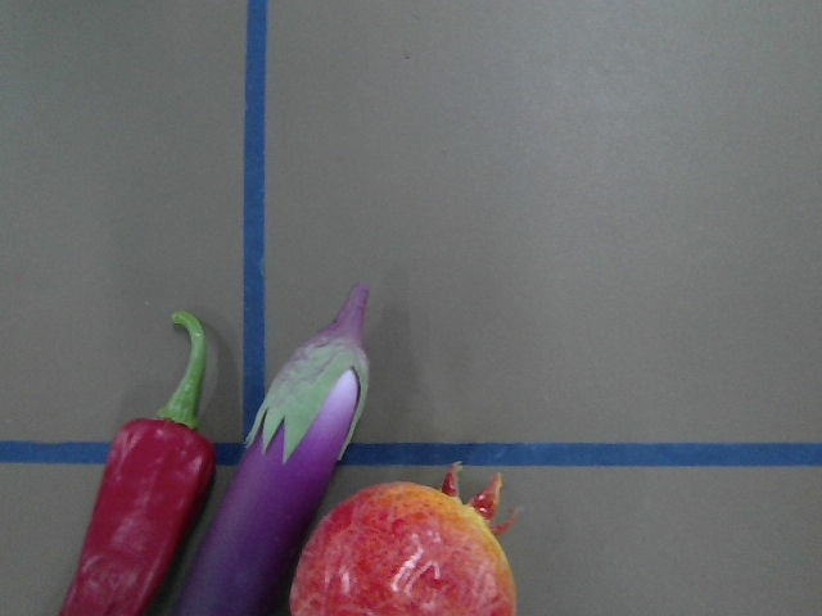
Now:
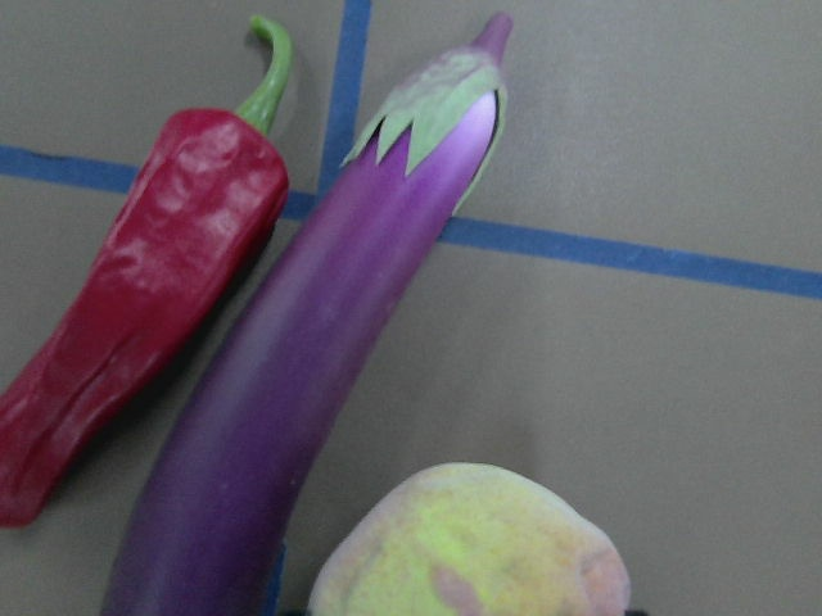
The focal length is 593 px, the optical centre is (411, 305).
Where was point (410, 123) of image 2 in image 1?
[282, 419]
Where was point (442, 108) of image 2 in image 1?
[306, 400]
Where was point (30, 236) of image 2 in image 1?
[47, 507]
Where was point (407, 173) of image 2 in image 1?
[284, 462]
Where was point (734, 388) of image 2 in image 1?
[593, 553]
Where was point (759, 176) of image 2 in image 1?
[603, 365]
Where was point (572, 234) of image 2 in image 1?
[446, 442]
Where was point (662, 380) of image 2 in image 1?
[532, 554]
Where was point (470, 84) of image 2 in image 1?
[326, 375]
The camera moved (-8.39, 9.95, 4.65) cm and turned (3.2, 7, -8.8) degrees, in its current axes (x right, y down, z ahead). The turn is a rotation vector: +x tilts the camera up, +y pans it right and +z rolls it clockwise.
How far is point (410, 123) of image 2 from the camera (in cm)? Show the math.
Match in image 1: (282, 419)
Lens distortion: small
Corrected for the turn = (282, 419) rotated by (-3.2, -7, 8.8) degrees = (182, 431)
Disparity in y = 431 - 123 = 308 px
Pixels from centre = 431 - 305 = 126 px
Depth = (focal length * move down - pixels from centre * move ahead) / disparity = (593 * 9.95 - 126 * 4.65) / 308 = (5900.35 - 585.9) / 308 = 5314.45 / 308 = 17.3 cm
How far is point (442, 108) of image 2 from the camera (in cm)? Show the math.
Match in image 1: (306, 400)
Lens distortion: small
Corrected for the turn = (306, 400) rotated by (-3.2, -7, 8.8) degrees = (211, 414)
Disparity in y = 414 - 108 = 306 px
Pixels from centre = 414 - 305 = 109 px
Depth = (focal length * move down - pixels from centre * move ahead) / disparity = (593 * 9.95 - 109 * 4.65) / 306 = (5900.35 - 506.85) / 306 = 5393.5 / 306 = 17.6 cm
